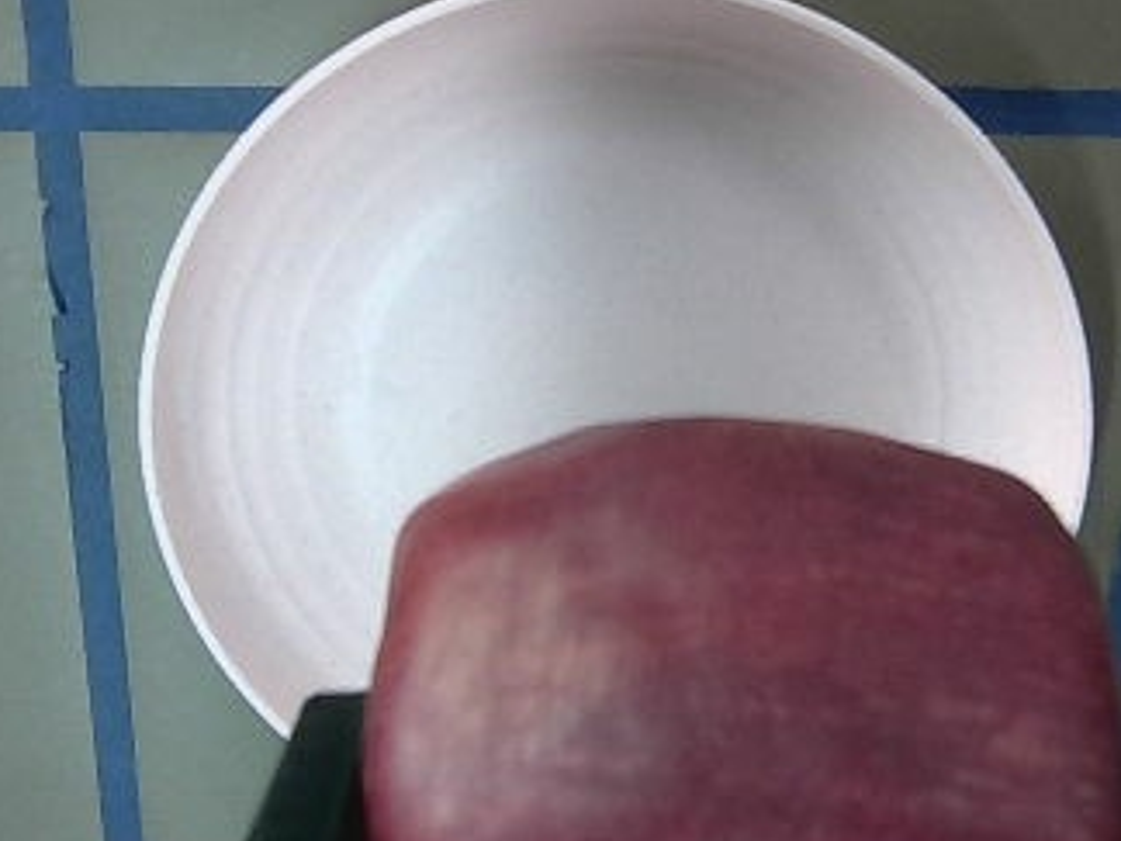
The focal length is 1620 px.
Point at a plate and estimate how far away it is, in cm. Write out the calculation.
Pixel: (572, 199)
Endpoints: (138, 422), (1022, 192)
Apparent size = √((1022 − 138)² + (422 − 192)²) = 913 px
Physical size ≈ 18.5 cm
Distance from the camera = focal length × physical size / apparent size = 1620 × 18.5 / 913 = 32.8 cm
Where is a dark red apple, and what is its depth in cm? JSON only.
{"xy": [749, 742], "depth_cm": 12.3}
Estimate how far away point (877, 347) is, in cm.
35.1
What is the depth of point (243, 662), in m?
0.355
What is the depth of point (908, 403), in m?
0.355
